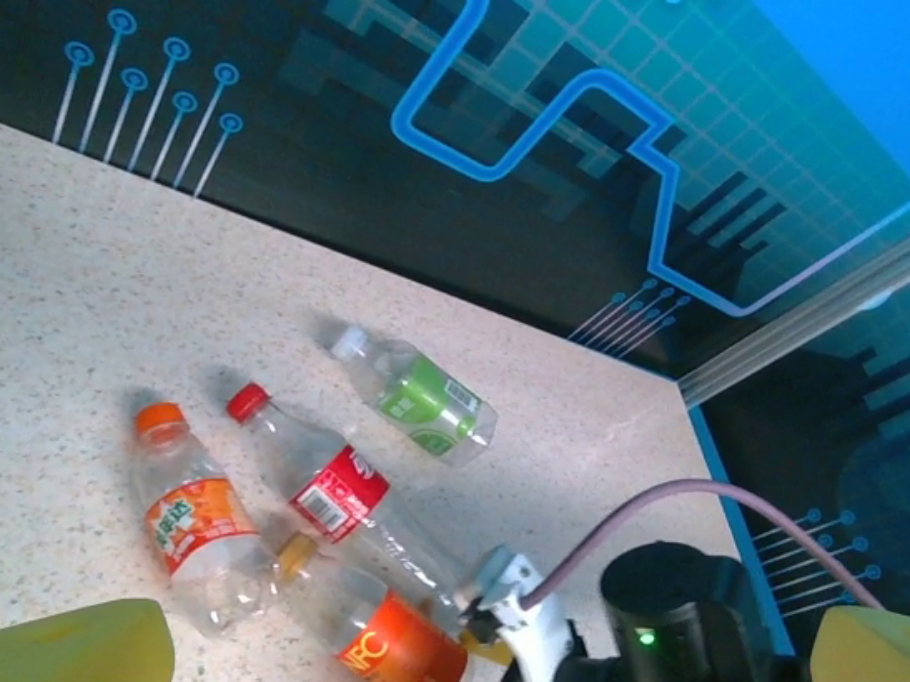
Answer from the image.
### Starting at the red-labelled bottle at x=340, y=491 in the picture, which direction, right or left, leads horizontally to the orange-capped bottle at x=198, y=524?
Left

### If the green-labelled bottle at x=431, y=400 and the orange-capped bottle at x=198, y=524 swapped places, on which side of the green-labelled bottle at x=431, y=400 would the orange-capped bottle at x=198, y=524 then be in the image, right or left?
Right

